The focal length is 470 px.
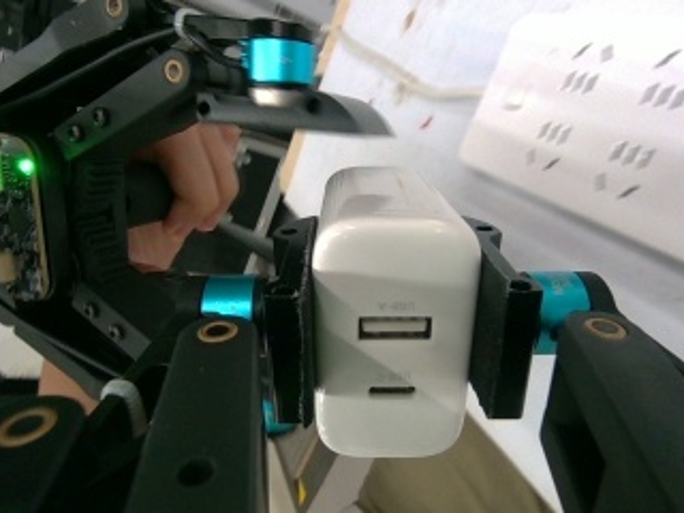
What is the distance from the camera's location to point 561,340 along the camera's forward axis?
7.5 centimetres

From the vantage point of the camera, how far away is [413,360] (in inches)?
3.71

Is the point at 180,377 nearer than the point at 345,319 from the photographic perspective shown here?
Yes

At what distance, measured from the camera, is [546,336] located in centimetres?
8.7

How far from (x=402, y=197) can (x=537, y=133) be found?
16.8 cm

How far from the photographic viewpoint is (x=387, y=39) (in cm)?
42.9

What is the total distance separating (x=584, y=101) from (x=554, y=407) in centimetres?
18.6

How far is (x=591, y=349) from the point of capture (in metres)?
0.07

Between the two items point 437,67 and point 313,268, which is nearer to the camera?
point 313,268

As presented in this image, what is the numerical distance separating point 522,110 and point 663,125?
0.233 ft

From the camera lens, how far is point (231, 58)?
0.12 metres

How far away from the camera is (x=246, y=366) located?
65 mm

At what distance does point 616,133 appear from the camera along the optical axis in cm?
20.0

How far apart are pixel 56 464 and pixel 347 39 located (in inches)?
20.61

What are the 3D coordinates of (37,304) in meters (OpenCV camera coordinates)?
(-0.095, 0.015, 0.143)

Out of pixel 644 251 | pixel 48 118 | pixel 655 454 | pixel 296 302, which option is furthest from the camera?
pixel 644 251

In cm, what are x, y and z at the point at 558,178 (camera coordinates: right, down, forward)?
(10.3, -3.7, 22.1)

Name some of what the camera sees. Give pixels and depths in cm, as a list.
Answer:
- white USB charger (396, 321): 9.1 cm
